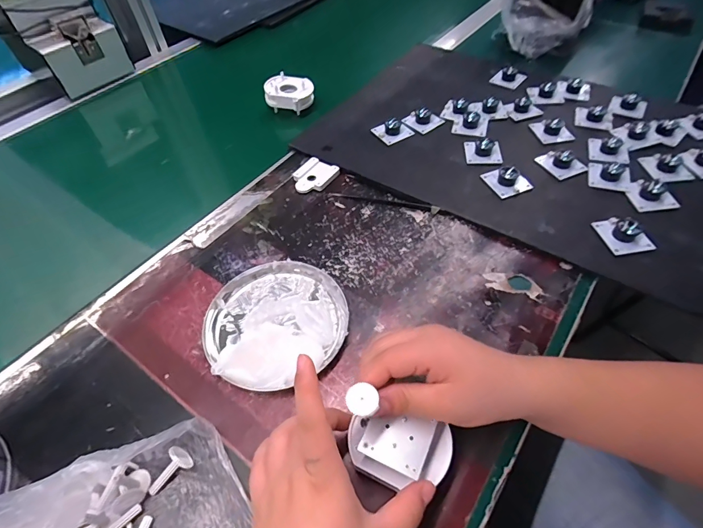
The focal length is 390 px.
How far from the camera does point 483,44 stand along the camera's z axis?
2.206 ft

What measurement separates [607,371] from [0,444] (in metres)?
0.47

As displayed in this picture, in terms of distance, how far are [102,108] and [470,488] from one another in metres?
0.80

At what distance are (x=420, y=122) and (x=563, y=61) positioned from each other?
30.7cm

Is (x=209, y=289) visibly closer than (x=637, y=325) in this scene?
Yes

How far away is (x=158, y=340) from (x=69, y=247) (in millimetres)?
182

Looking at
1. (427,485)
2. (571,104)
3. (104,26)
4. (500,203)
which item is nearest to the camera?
(427,485)

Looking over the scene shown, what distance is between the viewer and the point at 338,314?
36.5 centimetres

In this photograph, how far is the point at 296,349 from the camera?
1.086ft

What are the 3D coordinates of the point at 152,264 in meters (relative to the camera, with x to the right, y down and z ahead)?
(-0.213, 0.000, 0.414)

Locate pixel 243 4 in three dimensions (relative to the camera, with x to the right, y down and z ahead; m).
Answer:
(-0.242, -0.579, 0.866)

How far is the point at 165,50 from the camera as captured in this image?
757 mm

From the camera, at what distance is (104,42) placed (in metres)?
0.64

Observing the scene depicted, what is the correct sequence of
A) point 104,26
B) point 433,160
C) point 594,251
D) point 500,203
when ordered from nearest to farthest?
point 594,251, point 500,203, point 433,160, point 104,26

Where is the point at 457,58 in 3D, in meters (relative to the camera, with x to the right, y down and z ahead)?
(0.178, -0.347, 0.655)

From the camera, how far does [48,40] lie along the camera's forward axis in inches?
24.03

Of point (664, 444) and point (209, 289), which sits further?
point (209, 289)

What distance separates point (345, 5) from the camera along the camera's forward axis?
2.773ft

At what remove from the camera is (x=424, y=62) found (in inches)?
26.14

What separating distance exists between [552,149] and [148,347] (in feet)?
1.66

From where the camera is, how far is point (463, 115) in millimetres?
523

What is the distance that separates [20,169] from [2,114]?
0.21 meters

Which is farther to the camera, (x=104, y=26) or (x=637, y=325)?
(x=637, y=325)
